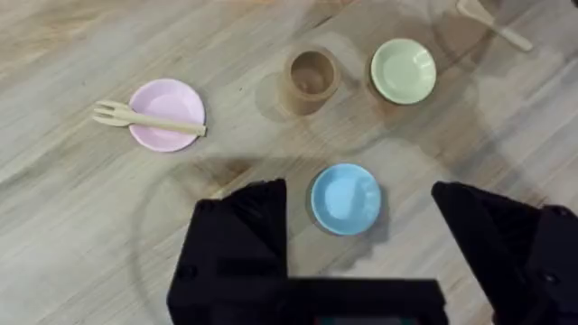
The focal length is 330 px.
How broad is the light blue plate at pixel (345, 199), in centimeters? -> Maybe 8 cm.
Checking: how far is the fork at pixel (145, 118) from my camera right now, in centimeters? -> Approximately 34 cm.
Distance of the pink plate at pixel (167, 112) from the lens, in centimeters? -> About 35 cm from the camera.
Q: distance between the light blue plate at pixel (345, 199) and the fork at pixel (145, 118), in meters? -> Just about 0.23 m.
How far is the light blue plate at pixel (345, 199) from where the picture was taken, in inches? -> 15 in.
